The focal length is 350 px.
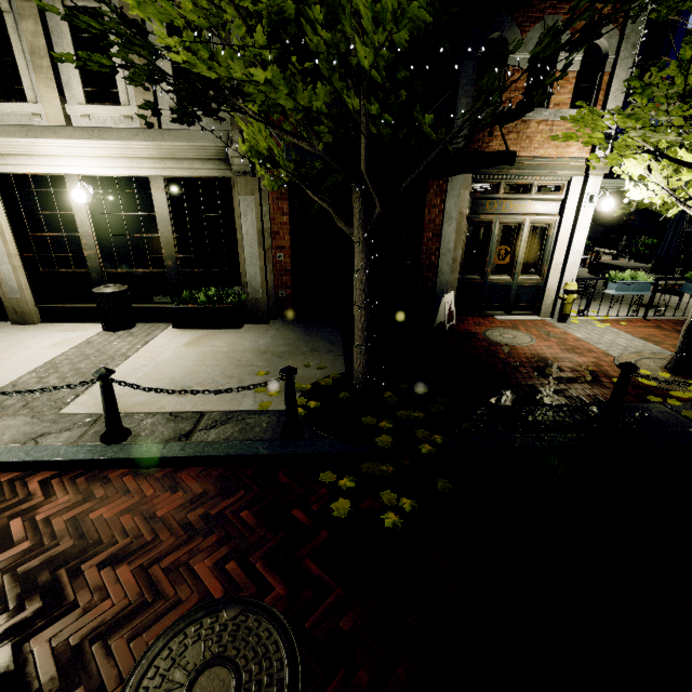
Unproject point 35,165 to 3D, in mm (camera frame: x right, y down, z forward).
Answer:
(-5721, -3313, 6367)

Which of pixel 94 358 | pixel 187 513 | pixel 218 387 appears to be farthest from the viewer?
pixel 94 358

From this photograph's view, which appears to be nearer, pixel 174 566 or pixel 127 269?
pixel 174 566

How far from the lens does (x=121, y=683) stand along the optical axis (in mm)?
2059

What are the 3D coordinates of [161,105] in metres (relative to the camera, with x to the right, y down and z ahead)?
(-3.38, -4.41, 6.34)

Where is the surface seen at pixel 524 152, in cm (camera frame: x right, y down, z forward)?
(372, -401, 720)

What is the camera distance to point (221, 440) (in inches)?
156

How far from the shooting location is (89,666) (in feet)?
6.99

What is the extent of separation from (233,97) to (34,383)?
4990 millimetres

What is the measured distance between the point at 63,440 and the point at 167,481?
144cm

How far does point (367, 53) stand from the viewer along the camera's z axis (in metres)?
1.88

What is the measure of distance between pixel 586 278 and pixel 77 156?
10.9 meters

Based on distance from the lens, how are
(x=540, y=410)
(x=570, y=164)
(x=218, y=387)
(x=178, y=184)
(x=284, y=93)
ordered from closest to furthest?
(x=284, y=93), (x=540, y=410), (x=218, y=387), (x=178, y=184), (x=570, y=164)

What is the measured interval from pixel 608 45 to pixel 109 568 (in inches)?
426

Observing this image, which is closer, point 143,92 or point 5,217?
point 143,92

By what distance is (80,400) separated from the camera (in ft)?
15.4

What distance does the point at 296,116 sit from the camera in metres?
2.60

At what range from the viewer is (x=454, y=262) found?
26.1ft

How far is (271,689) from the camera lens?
2033mm

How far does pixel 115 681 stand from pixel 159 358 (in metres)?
4.72

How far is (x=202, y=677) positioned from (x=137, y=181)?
7.70 meters

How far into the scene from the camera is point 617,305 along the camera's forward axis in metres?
9.79

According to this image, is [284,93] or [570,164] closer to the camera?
[284,93]
